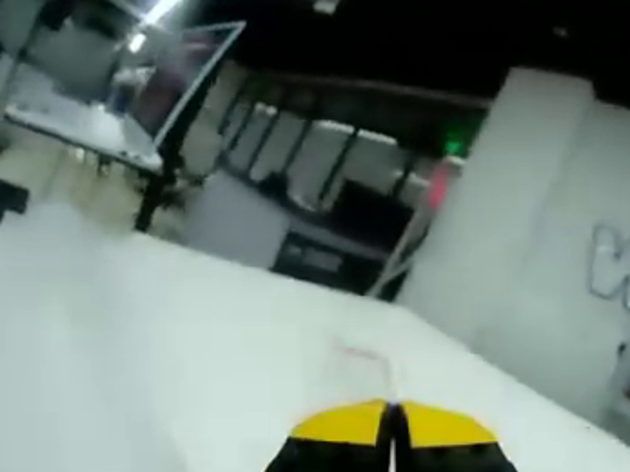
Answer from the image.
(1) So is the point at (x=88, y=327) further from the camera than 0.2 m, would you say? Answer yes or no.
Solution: Yes.
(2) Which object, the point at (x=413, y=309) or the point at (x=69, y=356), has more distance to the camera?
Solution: The point at (x=413, y=309).
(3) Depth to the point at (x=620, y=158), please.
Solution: Around 2.10 m.
